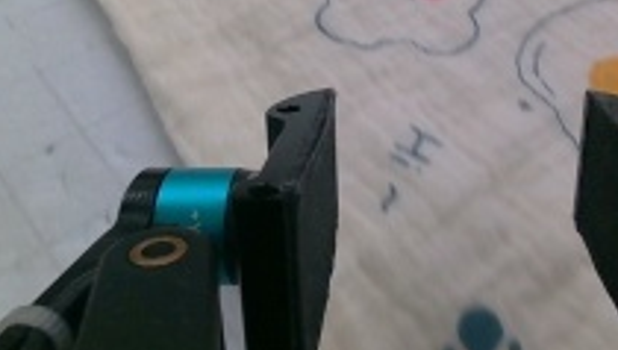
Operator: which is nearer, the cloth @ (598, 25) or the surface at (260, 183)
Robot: The surface at (260, 183).
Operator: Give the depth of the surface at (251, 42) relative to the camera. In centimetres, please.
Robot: About 18 cm.
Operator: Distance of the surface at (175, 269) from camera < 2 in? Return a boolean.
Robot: False
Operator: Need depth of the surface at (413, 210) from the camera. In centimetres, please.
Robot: About 15 cm.
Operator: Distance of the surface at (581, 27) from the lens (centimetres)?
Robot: About 19 cm.
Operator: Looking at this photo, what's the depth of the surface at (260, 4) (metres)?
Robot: About 0.19 m.
